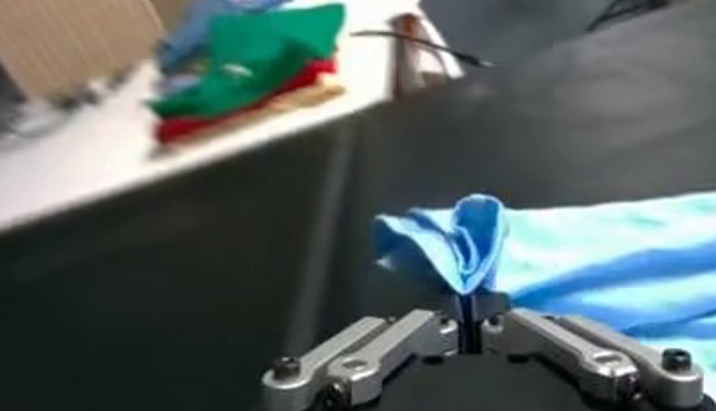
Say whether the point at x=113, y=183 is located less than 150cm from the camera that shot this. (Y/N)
Y

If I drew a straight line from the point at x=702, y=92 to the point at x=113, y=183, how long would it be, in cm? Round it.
64cm

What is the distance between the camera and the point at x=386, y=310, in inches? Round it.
14in

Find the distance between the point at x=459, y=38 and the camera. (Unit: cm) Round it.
295cm

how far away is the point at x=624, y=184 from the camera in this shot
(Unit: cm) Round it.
35cm

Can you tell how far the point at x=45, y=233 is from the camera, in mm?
702mm

